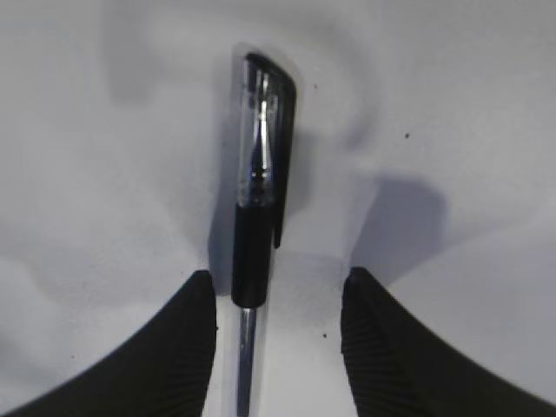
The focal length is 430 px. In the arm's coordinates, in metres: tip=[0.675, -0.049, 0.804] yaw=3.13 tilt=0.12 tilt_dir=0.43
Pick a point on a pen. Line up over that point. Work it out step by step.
Pen: pixel (269, 95)
Spot straight below the gripper: (275, 279)
Error right in the image ≈ -0.002 m
Error up in the image ≈ 0.053 m
Image right, in the arm's axes = (cos(yaw), sin(yaw)) = (cos(3.13), sin(3.13)) = (-1.000, 0.012)
Image up, in the arm's axes = (-sin(yaw), cos(yaw)) = (-0.012, -1.000)
Move = error right × image right + error up × image up = -0.002 × (-1.000, 0.012) + 0.053 × (-0.012, -1.000) = (0.001, -0.053) m
Goal = tip + move = (0.675, -0.049) + (0.001, -0.053) = (0.676, -0.102) m
Length of the move = √(0.001² + (-0.053)²) = 0.053 m
Already lined up (within 0.02 m)? 0.053 ≥ 0.02, so no
